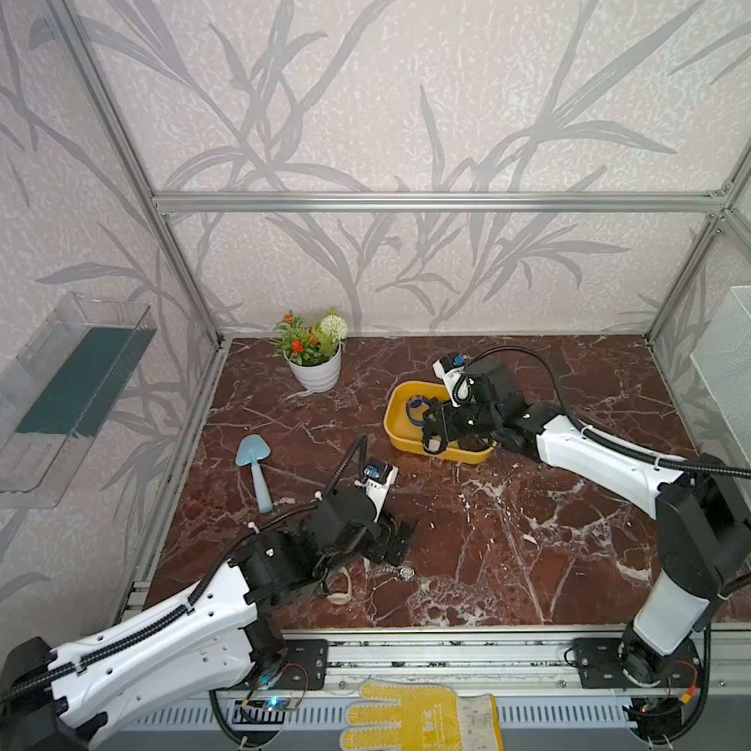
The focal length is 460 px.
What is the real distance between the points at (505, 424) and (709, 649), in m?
0.506
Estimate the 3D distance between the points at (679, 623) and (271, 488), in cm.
73.7
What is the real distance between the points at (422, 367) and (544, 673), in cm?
68.4
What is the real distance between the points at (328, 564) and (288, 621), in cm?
31.0
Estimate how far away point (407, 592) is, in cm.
82.6
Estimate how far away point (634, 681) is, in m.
0.725
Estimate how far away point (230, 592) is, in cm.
50.1
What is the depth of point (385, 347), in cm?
120.9
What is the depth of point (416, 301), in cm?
119.7
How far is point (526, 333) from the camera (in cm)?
126.7
